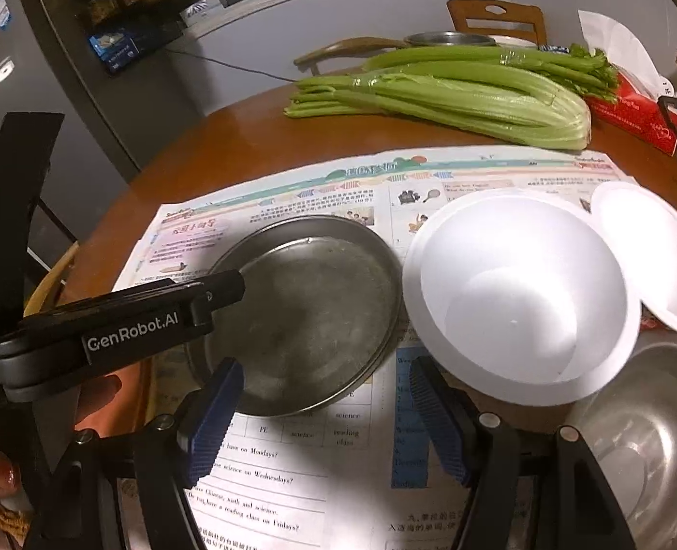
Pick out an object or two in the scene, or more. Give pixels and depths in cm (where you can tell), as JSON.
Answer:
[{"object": "white bowl", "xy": [516, 298], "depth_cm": 15.0}, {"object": "steel bowl", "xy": [645, 438]}, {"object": "round steel plate", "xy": [303, 313], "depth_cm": 18.3}, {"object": "fridge", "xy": [3, 71]}, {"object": "red tissue box", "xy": [636, 110]}]

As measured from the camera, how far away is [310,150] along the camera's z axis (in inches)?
12.40

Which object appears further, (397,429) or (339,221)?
(339,221)

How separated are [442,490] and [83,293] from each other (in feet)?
1.430

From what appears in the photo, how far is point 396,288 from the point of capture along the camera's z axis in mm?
168

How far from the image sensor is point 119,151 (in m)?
0.671

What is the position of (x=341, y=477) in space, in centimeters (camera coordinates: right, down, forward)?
(0.2, 9.7, 11.8)

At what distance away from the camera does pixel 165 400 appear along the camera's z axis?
0.166 m

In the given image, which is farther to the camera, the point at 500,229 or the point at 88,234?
the point at 88,234

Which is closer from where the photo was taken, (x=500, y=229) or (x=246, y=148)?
(x=500, y=229)

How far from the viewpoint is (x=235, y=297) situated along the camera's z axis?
163mm

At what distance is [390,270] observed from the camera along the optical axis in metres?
0.174

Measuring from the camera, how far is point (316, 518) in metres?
0.106

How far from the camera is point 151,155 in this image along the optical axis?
32.61 inches

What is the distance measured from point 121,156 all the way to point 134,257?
676mm

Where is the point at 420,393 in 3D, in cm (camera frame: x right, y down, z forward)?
(3.1, 4.4, 10.1)

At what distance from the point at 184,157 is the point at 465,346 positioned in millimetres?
512

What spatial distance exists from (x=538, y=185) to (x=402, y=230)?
0.431 ft
